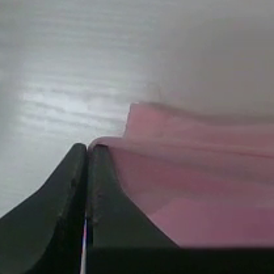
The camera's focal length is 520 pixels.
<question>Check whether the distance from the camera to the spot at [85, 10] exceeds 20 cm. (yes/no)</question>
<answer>yes</answer>
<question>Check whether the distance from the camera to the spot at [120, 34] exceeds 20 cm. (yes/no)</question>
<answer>yes</answer>
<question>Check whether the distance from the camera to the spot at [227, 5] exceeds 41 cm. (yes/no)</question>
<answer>no</answer>
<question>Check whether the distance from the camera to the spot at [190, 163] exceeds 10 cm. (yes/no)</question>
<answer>yes</answer>
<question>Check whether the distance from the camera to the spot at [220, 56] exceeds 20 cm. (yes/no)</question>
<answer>yes</answer>
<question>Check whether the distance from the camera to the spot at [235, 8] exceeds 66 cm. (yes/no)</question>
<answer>no</answer>
